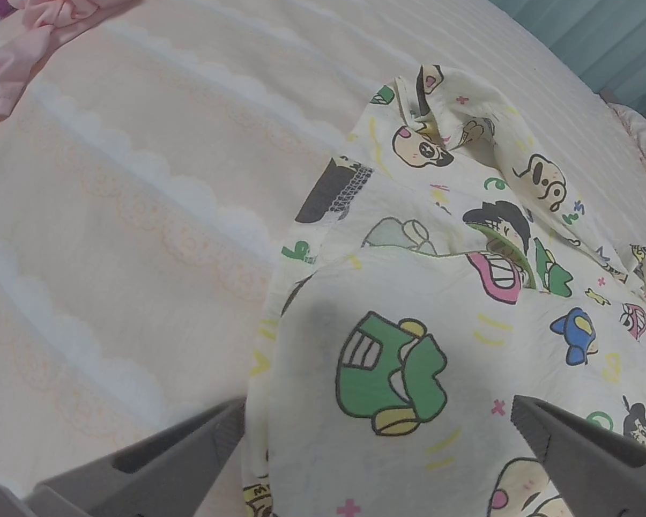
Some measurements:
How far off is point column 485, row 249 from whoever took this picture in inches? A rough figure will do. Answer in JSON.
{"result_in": 5}
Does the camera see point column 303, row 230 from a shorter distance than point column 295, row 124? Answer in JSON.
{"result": true}
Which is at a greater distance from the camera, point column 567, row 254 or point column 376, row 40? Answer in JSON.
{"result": "point column 376, row 40"}
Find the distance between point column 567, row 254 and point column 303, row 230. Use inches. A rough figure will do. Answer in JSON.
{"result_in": 8}
